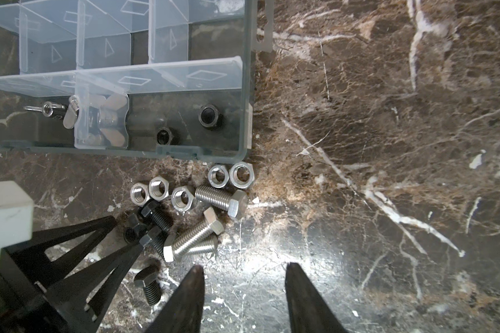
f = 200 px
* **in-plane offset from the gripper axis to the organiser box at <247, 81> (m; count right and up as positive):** (+0.003, +0.073)
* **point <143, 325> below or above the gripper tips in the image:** below
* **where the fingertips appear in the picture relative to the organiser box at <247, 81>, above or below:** below
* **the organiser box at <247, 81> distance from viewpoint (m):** 0.142
